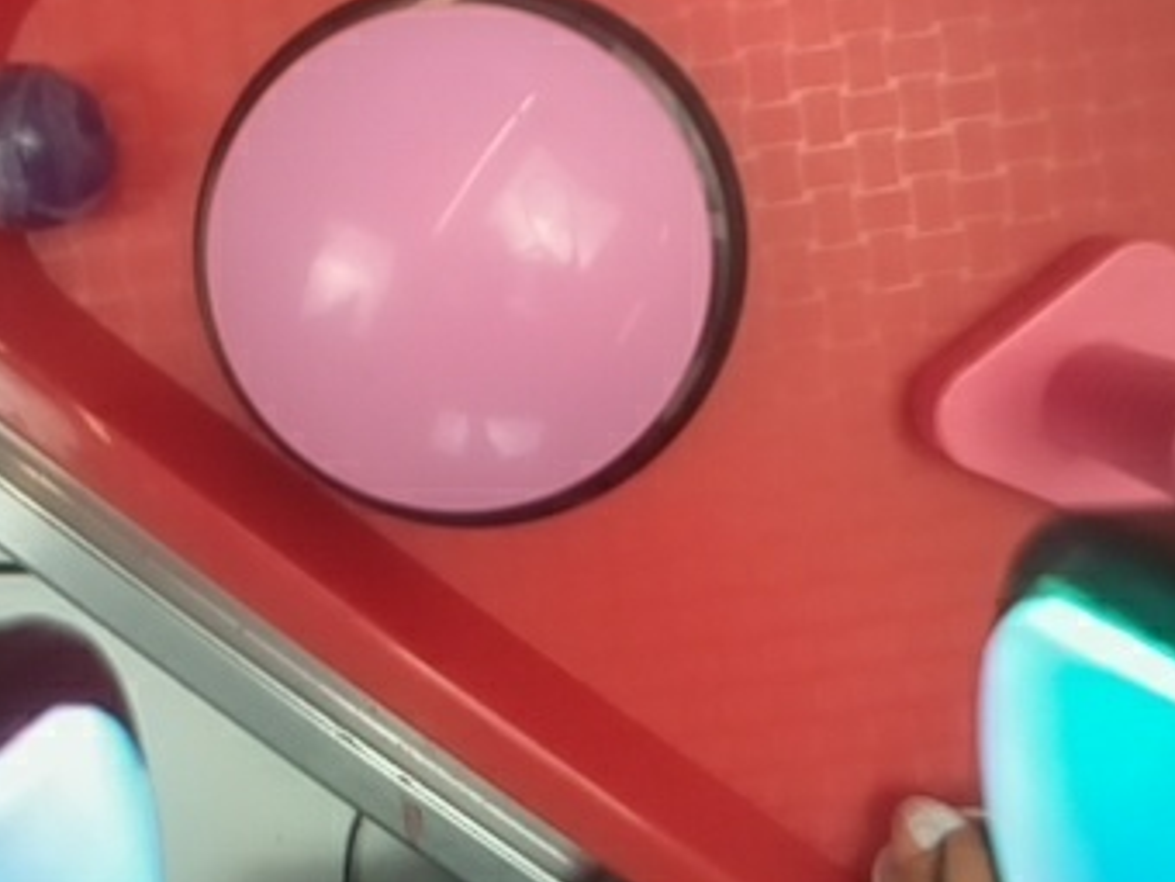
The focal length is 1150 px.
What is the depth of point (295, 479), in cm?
18.4
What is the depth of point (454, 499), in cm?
15.4
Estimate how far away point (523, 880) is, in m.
0.186
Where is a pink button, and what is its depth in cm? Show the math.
Pixel: (471, 233)
Opposite edges: (202, 250), (741, 250)
Size in pixels = 741 − 202 = 539 px
Physical size ≈ 7.3 cm
Depth = focal length × physical size ÷ size in pixels = 1150 × 7.3 ÷ 539 = 15.6 cm
